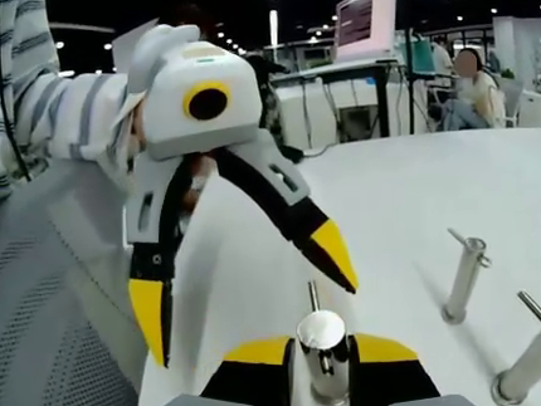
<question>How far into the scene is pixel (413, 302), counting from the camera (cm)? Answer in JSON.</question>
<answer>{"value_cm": 16.1}</answer>
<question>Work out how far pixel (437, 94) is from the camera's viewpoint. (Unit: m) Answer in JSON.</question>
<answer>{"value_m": 2.382}</answer>
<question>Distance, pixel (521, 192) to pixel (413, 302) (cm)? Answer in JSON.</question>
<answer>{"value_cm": 26.0}</answer>
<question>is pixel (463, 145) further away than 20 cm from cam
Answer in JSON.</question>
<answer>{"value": true}</answer>
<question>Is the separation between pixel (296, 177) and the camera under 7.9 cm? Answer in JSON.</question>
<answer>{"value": false}</answer>
